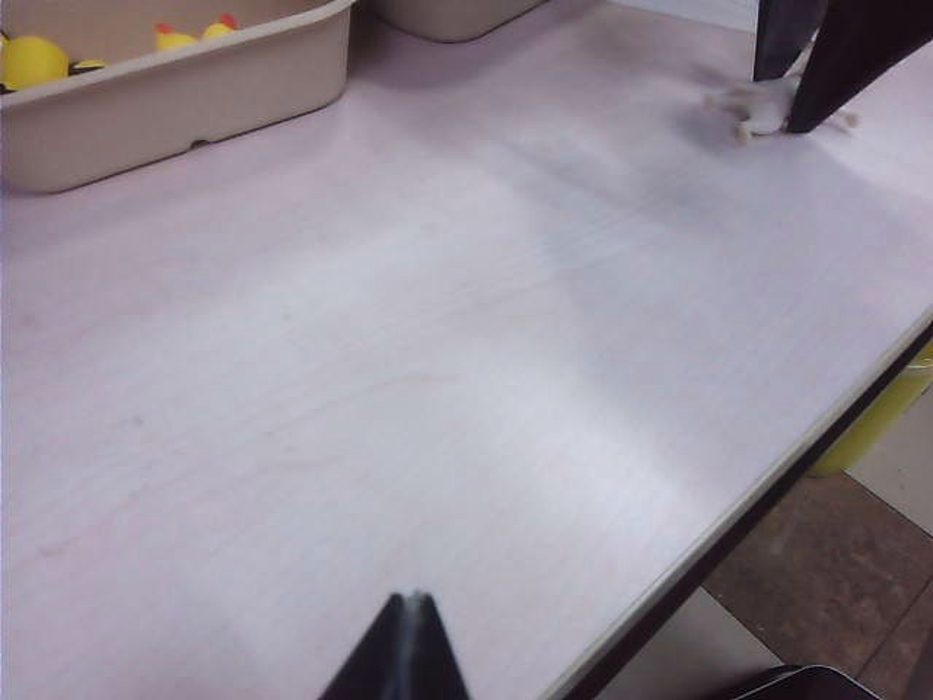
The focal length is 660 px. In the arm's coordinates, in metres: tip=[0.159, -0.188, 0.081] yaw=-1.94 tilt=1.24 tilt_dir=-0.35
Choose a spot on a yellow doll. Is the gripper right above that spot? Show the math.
Yellow doll: at (32, 61)
Going straight down, the gripper lands: below the picture
Gap right in the picture ≈ -0.176 m
Gap up in the picture ≈ 0.229 m
Picture right, in the arm's axes = (cos(yaw), sin(yaw)) = (cos(-1.94), sin(-1.94)) = (-0.361, -0.933)
Picture up, in the arm's axes = (-sin(yaw), cos(yaw)) = (0.933, -0.361)
Move = gap right * picture right + gap up * picture up = -0.176 * (-0.361, -0.933) + 0.229 * (0.933, -0.361) = (0.277, 0.082) m
Goal = tip + move = (0.159, -0.188) + (0.277, 0.082) = (0.436, -0.106) m
Length of the move = sqrt(0.277^2 + 0.082^2) = 0.289 m
Lined up (within 0.02 m)? 0.289 >= 0.02, so no
